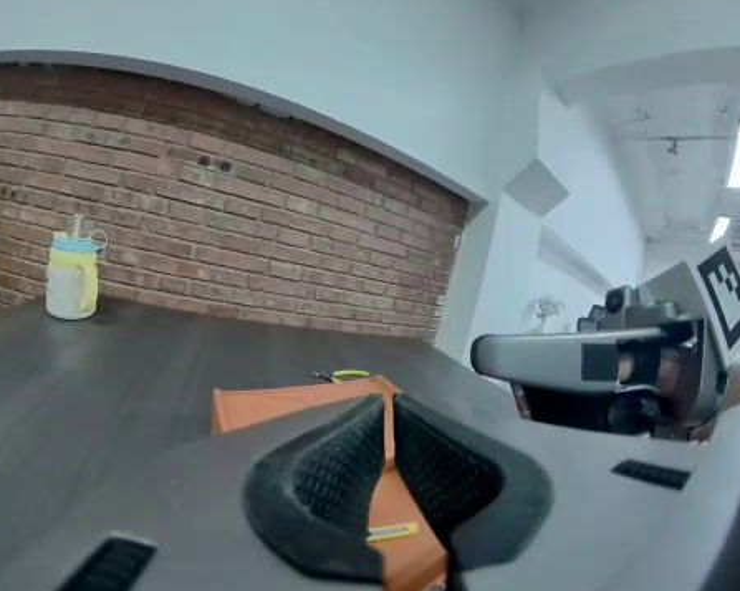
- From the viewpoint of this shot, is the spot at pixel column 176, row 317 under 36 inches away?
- Yep
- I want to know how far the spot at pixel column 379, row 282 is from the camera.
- 40.3 inches
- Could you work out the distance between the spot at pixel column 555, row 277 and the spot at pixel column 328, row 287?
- 71.7 inches
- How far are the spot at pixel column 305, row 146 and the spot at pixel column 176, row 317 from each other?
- 26.4 inches
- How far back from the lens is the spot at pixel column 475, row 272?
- 42.2 inches
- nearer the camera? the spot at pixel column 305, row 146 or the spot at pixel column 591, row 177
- The spot at pixel column 305, row 146
